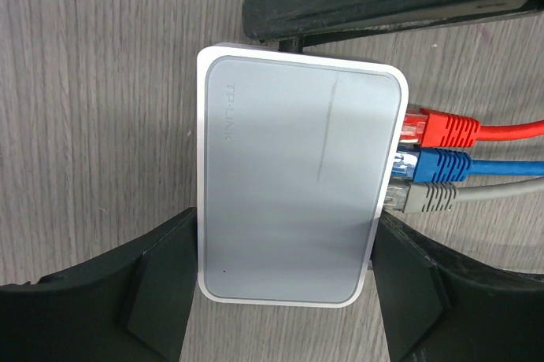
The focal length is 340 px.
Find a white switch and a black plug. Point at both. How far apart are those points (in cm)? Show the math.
White switch: at (295, 174), depth ≈ 12.3 cm
Black plug: at (290, 42), depth ≈ 11.2 cm
Gap in the image plane ≈ 4.4 cm
Depth gap = 12.3 - 11.2 = 1.1 cm
Total distance = √(gap in the image plane² + depth gap²) = √(4.4² + 1.1²) = 4.5 cm
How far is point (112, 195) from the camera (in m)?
0.151
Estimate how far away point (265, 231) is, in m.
0.131
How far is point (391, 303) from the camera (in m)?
0.114
